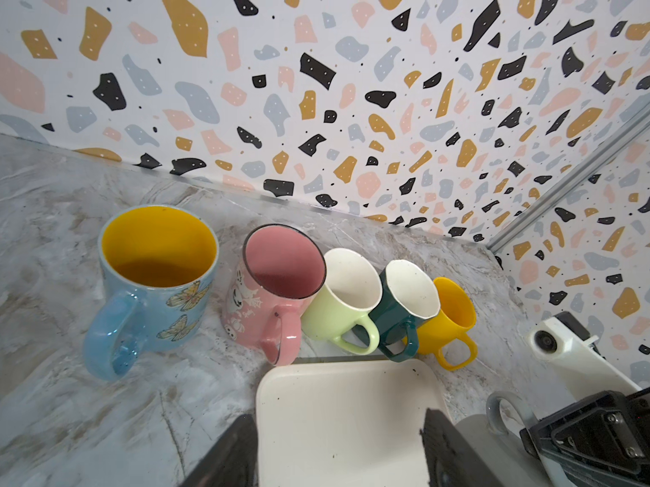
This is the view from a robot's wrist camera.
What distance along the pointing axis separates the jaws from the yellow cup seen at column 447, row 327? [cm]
About 25.4 centimetres
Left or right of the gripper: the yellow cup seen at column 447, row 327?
Right
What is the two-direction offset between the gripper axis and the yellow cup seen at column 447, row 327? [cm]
14.9 centimetres to the right, 15.9 centimetres down
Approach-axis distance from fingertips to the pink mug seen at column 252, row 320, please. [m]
About 0.176 metres
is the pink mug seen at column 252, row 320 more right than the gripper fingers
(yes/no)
No
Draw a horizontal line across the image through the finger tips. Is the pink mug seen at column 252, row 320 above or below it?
Above
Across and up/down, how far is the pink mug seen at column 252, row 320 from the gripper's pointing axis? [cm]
8.8 centimetres to the left, 8.7 centimetres down
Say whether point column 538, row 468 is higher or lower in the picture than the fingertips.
Lower
